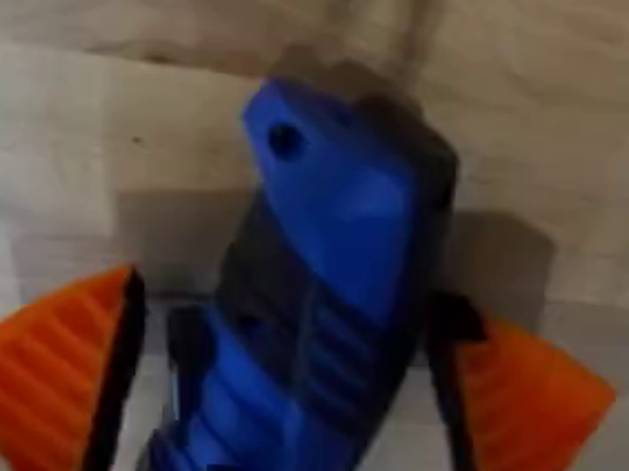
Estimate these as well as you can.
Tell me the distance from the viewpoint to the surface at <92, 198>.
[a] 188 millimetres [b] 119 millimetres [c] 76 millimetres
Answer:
a
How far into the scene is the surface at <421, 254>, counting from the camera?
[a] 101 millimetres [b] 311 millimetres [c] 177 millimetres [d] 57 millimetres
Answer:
c
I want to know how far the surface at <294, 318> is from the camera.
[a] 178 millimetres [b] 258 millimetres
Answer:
a
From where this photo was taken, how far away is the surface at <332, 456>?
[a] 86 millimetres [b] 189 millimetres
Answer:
b
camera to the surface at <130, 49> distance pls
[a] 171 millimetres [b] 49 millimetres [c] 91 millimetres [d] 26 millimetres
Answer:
a
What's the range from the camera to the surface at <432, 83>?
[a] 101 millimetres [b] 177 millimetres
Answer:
b
